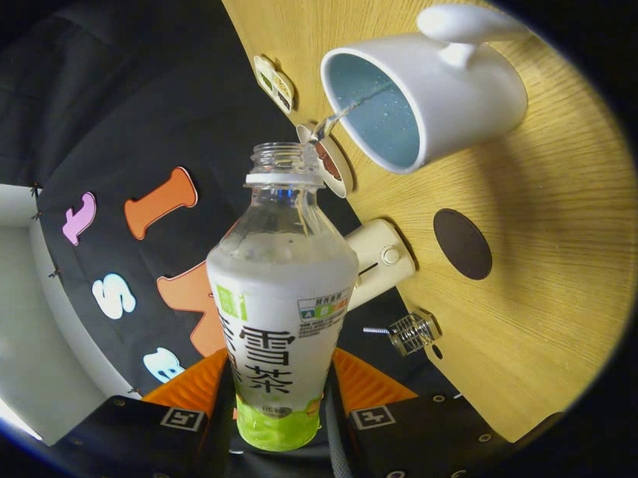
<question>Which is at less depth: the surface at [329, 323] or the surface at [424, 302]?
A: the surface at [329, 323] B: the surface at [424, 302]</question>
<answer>A</answer>
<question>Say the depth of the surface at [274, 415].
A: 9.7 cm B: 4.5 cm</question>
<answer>A</answer>
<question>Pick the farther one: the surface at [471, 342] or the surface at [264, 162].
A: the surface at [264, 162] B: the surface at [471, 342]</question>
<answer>B</answer>
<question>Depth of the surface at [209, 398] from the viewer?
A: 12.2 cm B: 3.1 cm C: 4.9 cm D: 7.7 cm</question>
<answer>D</answer>
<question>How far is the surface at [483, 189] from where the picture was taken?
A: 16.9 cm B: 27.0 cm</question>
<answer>A</answer>
